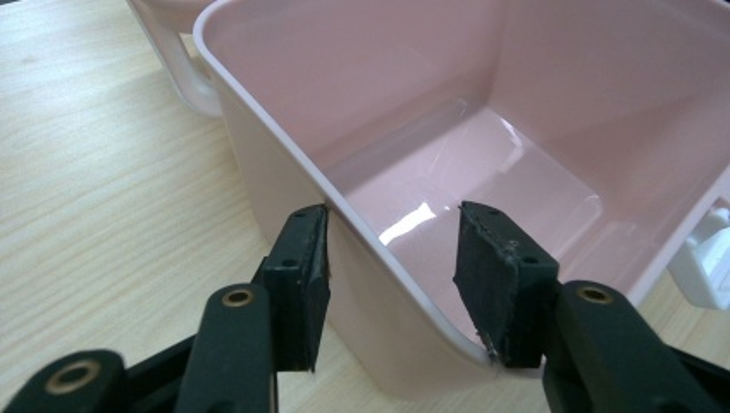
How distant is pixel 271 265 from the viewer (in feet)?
0.226

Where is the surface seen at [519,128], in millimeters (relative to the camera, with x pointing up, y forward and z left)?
(59, 283, -119)

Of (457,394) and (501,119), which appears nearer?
(457,394)

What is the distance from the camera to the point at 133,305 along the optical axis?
0.642 ft

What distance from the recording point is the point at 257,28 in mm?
161

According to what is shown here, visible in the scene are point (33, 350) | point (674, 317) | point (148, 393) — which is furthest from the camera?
point (674, 317)

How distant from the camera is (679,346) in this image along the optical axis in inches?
8.27

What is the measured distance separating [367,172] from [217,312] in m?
0.195

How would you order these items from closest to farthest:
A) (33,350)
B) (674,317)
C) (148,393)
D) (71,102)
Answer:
(148,393), (33,350), (674,317), (71,102)

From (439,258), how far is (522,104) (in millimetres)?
136

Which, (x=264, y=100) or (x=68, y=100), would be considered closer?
(x=264, y=100)

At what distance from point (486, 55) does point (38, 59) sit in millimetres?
331

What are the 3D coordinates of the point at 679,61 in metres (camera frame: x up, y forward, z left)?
(0.075, 0.190, -0.163)

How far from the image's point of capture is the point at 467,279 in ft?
0.300

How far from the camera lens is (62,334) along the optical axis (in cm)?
18.5

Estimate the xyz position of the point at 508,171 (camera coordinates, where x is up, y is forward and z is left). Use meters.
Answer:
(0.025, 0.265, -0.104)

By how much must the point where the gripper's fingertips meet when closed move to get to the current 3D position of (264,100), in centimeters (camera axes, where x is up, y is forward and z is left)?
(5.8, 7.0, 5.9)

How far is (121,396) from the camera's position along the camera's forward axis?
5.3cm

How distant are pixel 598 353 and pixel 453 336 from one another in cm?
3.0

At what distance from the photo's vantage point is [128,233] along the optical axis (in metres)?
0.216

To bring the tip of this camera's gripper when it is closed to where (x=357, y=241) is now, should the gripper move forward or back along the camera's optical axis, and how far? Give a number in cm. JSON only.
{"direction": "back", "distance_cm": 2.1}

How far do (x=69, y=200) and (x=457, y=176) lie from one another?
9.61 inches

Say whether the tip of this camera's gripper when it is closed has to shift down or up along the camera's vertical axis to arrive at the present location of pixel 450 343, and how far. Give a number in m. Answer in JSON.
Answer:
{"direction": "down", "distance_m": 0.022}

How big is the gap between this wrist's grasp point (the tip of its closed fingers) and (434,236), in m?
0.124

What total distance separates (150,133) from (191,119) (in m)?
0.028

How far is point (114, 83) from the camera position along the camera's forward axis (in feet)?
0.895

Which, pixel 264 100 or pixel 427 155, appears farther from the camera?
pixel 427 155
